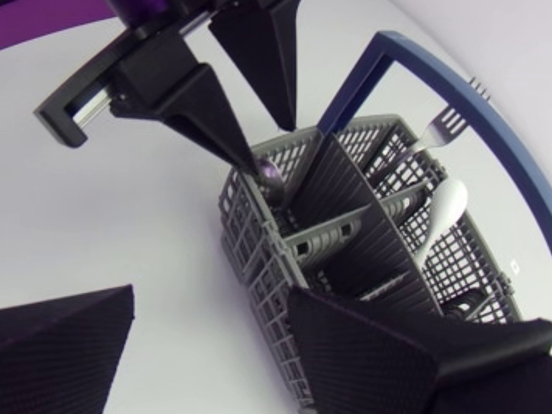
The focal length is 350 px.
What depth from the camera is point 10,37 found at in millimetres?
376

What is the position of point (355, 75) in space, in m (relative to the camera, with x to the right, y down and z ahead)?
(0.046, -0.071, 0.182)

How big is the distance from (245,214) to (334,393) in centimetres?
14.4

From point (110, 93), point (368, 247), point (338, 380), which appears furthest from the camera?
point (368, 247)

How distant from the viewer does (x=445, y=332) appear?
59mm

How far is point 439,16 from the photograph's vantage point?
625 mm

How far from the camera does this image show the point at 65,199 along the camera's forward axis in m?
0.286

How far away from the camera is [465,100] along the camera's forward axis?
0.431ft

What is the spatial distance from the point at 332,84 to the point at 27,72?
0.414 metres

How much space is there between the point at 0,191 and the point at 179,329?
22.4cm

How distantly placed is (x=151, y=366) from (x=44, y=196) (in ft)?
0.617

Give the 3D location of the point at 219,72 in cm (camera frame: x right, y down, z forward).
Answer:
(-6.8, -17.1, 41.9)

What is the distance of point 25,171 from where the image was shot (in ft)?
0.942

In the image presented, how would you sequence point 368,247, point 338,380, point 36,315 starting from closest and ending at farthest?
point 36,315 → point 338,380 → point 368,247

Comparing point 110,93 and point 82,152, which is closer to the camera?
point 110,93

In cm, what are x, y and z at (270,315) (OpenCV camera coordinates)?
(-0.2, 7.7, 24.2)

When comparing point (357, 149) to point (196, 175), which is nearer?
point (357, 149)

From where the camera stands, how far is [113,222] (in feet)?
0.947

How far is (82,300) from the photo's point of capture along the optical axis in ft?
0.255

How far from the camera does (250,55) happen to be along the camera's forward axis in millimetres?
173

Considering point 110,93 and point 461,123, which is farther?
point 461,123

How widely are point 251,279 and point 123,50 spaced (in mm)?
185

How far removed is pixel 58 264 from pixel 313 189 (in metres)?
0.222
